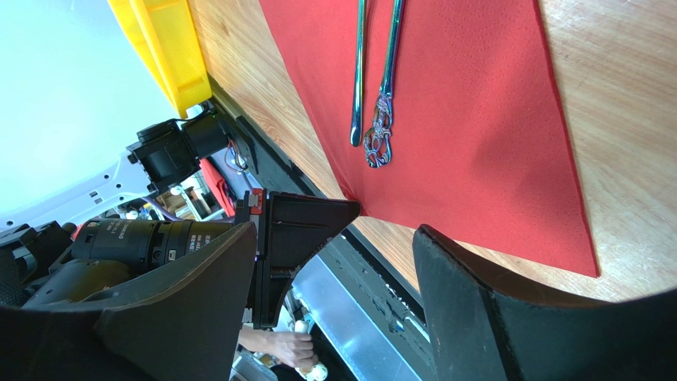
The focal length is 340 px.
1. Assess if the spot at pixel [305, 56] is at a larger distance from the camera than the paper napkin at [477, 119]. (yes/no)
yes
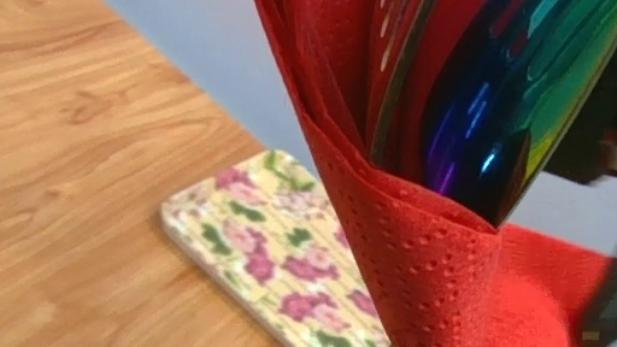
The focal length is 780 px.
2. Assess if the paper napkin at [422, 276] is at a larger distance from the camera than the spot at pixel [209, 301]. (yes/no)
no
